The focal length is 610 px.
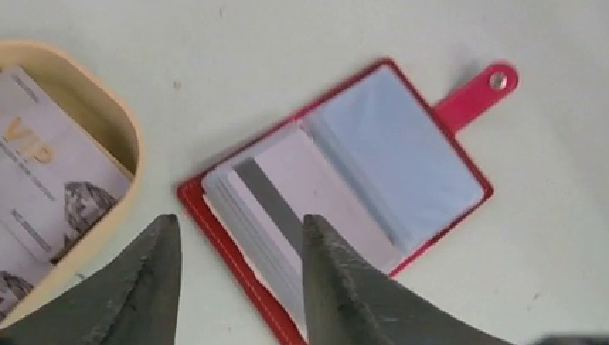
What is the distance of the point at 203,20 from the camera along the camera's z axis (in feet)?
1.161

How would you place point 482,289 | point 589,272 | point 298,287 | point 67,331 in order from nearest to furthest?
point 67,331
point 298,287
point 482,289
point 589,272

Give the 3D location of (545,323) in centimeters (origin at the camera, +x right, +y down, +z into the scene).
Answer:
(13.4, 8.4, 35.6)

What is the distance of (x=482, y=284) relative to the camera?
13.85 inches

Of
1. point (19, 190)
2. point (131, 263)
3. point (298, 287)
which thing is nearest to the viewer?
point (131, 263)

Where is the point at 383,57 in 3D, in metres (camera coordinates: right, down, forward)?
(0.048, -0.072, 0.384)

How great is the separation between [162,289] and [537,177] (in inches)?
12.93

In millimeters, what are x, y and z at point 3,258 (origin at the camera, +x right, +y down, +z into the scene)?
(-131, 37, 254)

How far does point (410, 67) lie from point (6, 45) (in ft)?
0.774

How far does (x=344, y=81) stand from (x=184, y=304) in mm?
163

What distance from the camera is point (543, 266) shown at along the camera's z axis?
368 mm

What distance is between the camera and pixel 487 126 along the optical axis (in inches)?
15.34

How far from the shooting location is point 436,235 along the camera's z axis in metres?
0.346

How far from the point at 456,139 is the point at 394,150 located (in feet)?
0.144

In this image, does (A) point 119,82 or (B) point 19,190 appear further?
(A) point 119,82

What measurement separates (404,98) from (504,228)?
0.315ft

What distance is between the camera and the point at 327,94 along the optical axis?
0.363m

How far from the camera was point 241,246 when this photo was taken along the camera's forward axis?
306 millimetres

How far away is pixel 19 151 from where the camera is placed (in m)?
0.269

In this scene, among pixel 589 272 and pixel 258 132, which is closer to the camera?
pixel 258 132

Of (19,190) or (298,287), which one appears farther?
(298,287)

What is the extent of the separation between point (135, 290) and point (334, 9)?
31.8 centimetres

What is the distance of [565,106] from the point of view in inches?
16.28
